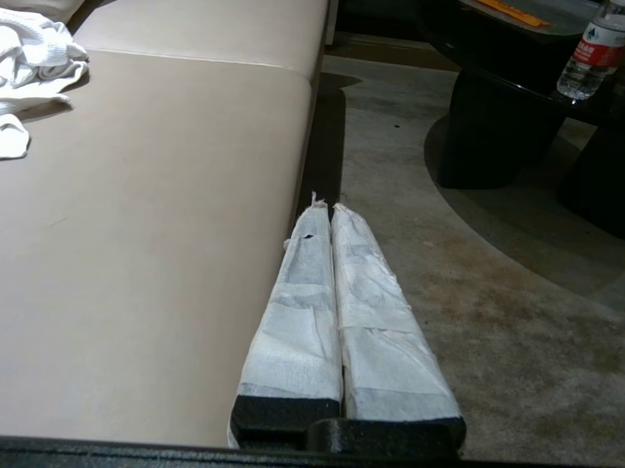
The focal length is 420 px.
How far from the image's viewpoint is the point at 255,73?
2.441 ft

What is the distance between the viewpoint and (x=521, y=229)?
1178 millimetres

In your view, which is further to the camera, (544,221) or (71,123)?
(544,221)

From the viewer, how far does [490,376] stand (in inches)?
33.05

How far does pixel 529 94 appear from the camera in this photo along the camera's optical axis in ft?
2.629

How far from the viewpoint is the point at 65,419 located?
0.930ft

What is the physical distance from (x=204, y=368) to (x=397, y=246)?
2.650 feet

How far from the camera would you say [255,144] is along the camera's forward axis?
566 millimetres

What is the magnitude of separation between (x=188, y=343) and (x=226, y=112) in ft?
1.270

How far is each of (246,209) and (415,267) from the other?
656 millimetres

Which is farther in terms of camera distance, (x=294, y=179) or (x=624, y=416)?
(x=624, y=416)

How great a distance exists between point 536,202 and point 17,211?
1.292m

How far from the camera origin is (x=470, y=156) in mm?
1195

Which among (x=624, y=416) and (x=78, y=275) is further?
(x=624, y=416)

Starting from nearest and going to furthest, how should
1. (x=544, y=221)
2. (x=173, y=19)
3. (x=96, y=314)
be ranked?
1. (x=96, y=314)
2. (x=173, y=19)
3. (x=544, y=221)

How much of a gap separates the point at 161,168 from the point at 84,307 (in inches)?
8.09

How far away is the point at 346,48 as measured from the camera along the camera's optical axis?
6.593ft

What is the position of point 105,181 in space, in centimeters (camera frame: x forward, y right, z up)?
(46.6, -23.6, 6.0)

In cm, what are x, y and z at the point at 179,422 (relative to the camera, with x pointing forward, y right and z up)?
(29.4, -9.6, -13.6)

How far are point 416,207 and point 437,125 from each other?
505 mm

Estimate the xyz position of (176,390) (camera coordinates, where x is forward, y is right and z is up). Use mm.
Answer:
(310, -103, -119)

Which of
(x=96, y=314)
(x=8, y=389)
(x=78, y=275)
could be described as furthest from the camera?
(x=78, y=275)

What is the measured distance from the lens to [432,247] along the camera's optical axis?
1.085 metres
